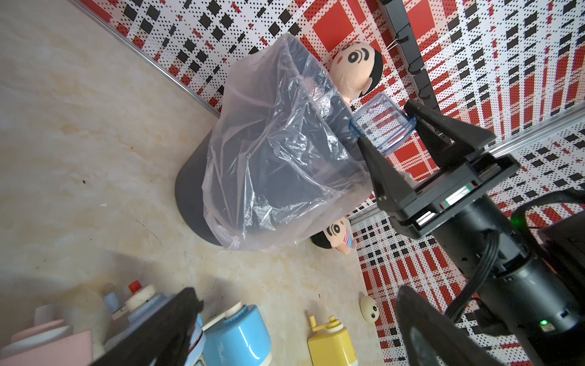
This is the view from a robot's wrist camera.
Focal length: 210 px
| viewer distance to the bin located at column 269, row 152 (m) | 0.197 |
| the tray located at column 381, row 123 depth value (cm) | 22.2 |
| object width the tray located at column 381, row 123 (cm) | 5.7 |
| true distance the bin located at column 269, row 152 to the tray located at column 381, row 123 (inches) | 4.9 |
